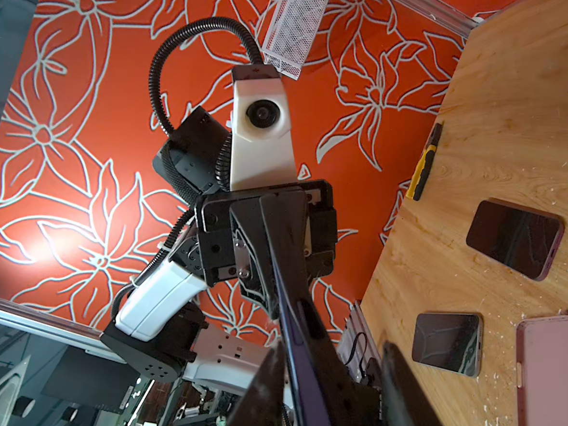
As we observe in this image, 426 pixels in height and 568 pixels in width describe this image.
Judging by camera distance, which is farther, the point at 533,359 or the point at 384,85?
the point at 384,85

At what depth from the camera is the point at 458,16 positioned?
2.304ft

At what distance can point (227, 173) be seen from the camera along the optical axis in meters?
0.256

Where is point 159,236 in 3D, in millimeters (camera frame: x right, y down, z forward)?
(-294, 48, 862)

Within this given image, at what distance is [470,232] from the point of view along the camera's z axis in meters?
0.468

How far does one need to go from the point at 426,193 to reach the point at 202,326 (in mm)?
495

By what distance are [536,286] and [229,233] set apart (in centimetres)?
34.8

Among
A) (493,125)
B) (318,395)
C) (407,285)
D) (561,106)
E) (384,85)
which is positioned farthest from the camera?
(384,85)

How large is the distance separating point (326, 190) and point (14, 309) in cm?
93.4

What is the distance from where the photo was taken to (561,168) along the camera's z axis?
34.6 centimetres

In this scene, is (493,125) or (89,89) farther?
(89,89)

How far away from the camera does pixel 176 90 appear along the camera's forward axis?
2.592 ft

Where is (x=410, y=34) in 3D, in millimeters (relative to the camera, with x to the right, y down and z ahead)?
(324, -425, 748)

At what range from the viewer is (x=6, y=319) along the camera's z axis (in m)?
0.880

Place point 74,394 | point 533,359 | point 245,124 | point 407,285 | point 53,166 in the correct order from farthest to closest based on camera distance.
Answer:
point 74,394
point 53,166
point 407,285
point 533,359
point 245,124

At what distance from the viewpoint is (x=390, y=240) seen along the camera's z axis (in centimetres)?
78.5

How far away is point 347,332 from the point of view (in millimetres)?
870

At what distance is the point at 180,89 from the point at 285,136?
0.667 m

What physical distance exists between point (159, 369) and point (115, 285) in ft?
1.491

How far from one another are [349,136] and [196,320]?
0.518 m

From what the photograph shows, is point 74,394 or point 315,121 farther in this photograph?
point 74,394

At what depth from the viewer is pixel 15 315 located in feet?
2.869

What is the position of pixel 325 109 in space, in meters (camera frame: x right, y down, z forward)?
(0.108, -0.247, 0.793)
